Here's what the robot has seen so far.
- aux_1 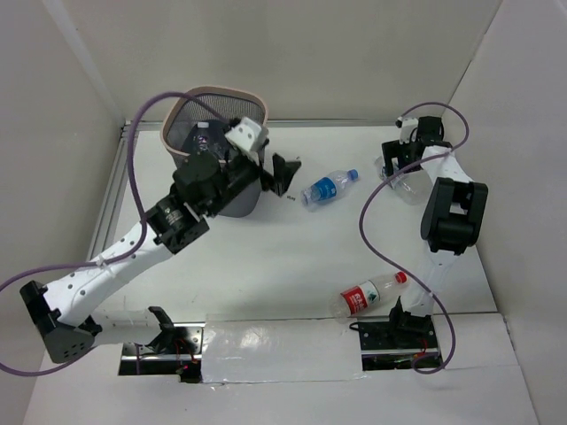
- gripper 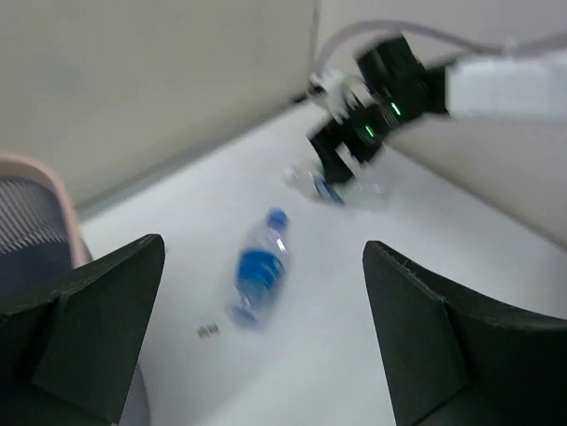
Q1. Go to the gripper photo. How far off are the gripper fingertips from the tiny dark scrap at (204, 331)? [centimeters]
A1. 42.9 centimetres

